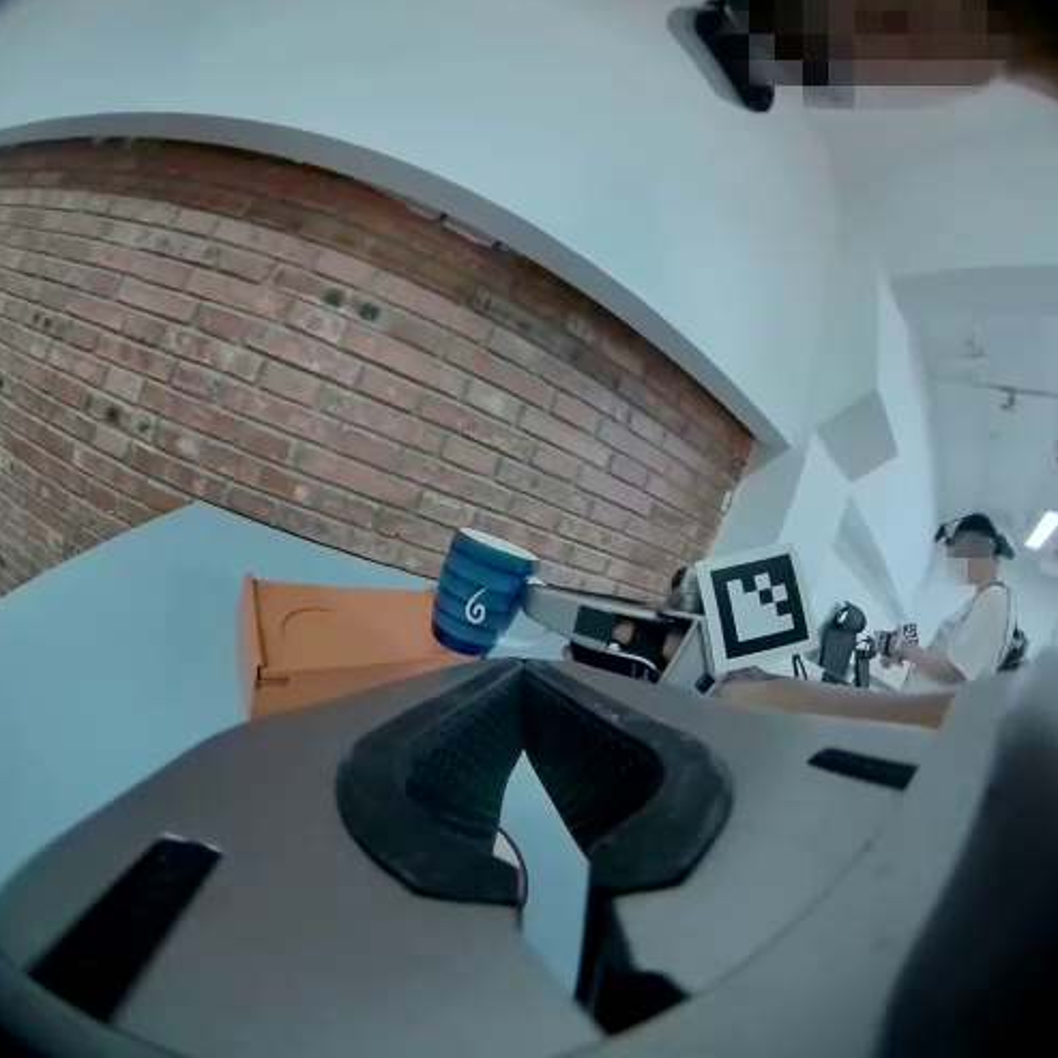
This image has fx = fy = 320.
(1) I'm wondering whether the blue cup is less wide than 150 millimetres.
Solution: Yep.
